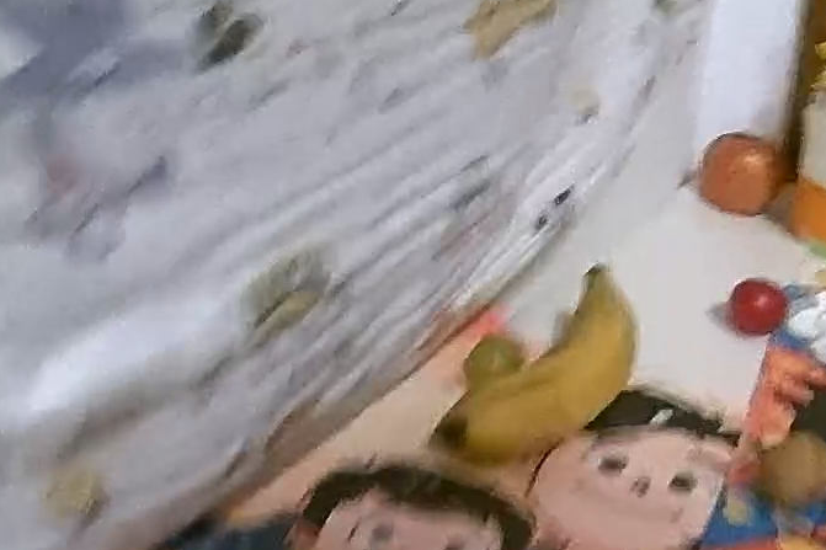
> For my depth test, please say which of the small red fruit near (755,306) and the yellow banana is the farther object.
The small red fruit
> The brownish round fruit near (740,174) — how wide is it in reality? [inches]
2.5 in
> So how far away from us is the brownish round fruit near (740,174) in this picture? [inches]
25.4 in
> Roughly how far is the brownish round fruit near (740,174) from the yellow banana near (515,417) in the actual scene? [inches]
15.6 in
